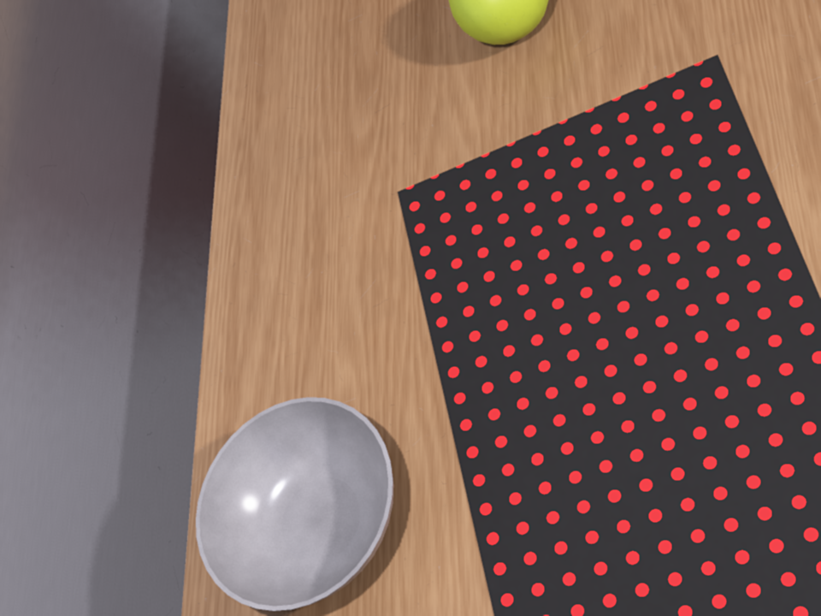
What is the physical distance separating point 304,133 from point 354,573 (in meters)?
0.40

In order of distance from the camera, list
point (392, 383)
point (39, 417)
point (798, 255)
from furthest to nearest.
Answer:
point (39, 417) → point (392, 383) → point (798, 255)

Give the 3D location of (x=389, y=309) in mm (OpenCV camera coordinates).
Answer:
(-15, 1, 986)

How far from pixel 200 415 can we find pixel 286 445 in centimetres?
10.1

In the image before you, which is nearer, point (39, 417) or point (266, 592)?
point (266, 592)

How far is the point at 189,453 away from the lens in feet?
4.09

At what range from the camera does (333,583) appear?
0.89 metres

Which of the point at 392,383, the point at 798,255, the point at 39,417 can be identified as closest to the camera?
the point at 798,255

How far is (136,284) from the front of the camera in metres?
1.22

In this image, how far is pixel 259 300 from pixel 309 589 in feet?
0.81

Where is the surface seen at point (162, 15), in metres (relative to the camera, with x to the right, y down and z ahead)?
(-0.253, -0.298, 1.362)

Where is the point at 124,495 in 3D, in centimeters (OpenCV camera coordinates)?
(-24.3, 16.0, 113.6)

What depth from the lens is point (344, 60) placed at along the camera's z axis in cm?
111.7

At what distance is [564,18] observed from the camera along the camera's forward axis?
1040 millimetres

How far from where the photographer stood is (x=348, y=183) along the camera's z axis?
1.06m

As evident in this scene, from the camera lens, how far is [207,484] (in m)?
0.93

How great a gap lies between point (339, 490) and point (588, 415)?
7.22 inches

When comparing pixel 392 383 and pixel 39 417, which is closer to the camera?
pixel 392 383

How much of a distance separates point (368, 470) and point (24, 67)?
1.565 feet

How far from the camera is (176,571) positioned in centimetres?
118.7

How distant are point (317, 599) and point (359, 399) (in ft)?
0.54

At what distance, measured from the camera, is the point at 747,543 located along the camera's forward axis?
802 mm
